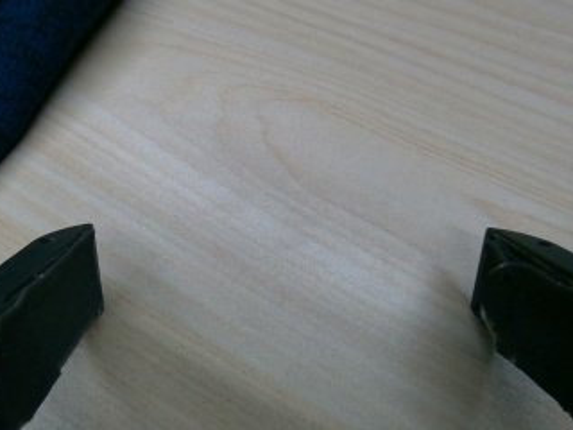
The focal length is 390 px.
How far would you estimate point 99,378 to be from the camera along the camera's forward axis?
0.318 ft

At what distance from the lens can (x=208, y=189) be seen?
12.1 cm

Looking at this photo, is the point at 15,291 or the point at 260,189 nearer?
the point at 15,291

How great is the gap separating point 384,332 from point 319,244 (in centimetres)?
3.0

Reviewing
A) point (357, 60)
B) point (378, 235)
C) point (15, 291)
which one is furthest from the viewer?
point (357, 60)

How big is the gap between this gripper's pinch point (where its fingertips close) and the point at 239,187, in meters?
0.022

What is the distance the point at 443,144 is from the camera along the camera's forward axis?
0.422ft

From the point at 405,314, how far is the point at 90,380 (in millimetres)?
86

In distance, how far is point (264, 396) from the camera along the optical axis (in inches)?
3.83

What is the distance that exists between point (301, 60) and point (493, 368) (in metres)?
0.111

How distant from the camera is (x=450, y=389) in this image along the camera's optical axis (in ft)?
0.338

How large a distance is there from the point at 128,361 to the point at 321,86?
104 mm

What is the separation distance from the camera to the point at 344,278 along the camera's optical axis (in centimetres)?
11.3

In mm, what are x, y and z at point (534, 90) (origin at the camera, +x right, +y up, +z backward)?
(85, 43, -141)

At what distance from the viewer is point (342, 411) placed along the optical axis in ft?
0.321

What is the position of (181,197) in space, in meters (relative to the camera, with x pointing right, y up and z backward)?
(-0.033, 0.005, -0.119)

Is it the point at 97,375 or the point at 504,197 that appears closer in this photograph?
the point at 97,375

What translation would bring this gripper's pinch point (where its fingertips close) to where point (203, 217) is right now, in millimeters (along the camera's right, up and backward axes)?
(-24, 6, -5)

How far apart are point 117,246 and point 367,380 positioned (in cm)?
7.9

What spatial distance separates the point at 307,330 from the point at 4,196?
0.104 m

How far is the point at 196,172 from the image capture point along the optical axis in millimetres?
123

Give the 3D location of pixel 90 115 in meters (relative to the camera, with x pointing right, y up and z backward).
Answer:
(-0.069, 0.035, -0.130)

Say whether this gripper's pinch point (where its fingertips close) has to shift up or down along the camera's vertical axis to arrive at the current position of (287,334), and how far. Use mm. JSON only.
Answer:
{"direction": "down", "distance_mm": 26}

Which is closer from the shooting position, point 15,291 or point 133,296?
point 15,291

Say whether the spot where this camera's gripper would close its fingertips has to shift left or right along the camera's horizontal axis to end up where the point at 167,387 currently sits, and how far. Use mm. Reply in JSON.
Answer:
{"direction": "left", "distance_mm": 29}

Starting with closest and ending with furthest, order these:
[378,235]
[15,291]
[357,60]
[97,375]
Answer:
1. [15,291]
2. [97,375]
3. [378,235]
4. [357,60]

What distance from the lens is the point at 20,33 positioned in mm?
124
